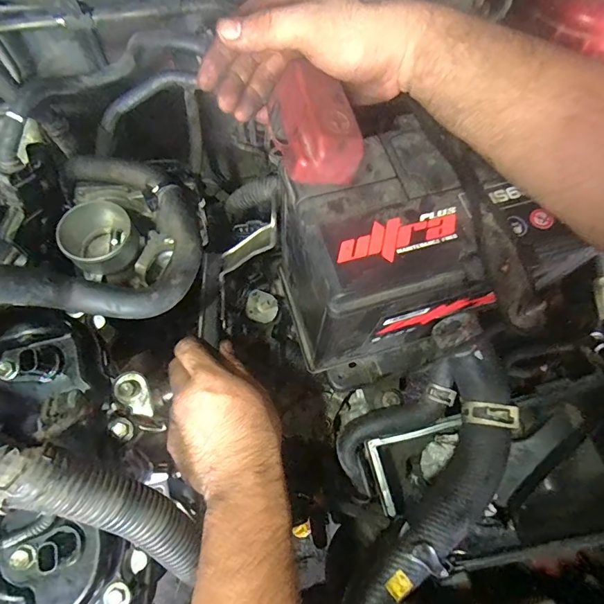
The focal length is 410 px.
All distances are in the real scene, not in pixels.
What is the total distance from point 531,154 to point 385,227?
92 millimetres

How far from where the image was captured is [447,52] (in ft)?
0.788

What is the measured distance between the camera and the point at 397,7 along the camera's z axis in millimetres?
236

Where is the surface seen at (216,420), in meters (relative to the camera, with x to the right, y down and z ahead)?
(-0.060, 0.083, 0.285)

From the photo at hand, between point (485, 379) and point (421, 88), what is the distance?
23.9 centimetres

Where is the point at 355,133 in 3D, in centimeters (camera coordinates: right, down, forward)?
(3.2, -10.1, 24.3)

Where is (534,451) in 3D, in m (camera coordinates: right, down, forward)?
(0.272, 0.175, 0.476)

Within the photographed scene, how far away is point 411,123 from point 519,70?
7.8 cm

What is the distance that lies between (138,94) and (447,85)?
11.98 inches

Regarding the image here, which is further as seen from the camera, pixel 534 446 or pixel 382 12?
pixel 534 446

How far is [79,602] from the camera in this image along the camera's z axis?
0.792 ft

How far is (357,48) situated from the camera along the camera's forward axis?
0.238 meters

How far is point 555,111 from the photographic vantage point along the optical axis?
224 mm

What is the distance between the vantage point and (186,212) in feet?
1.088

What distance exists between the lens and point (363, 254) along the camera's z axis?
253mm

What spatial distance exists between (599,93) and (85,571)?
1.302 feet

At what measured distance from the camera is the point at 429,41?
0.242 metres

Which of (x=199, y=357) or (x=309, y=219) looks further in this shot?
(x=199, y=357)

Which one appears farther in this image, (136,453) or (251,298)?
(251,298)

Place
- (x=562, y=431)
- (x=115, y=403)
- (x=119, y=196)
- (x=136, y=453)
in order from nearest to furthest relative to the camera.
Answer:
(x=115, y=403)
(x=136, y=453)
(x=119, y=196)
(x=562, y=431)

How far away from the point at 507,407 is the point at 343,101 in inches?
11.12

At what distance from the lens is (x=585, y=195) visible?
233 mm

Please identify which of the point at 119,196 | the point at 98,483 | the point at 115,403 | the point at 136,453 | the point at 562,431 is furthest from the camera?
the point at 562,431
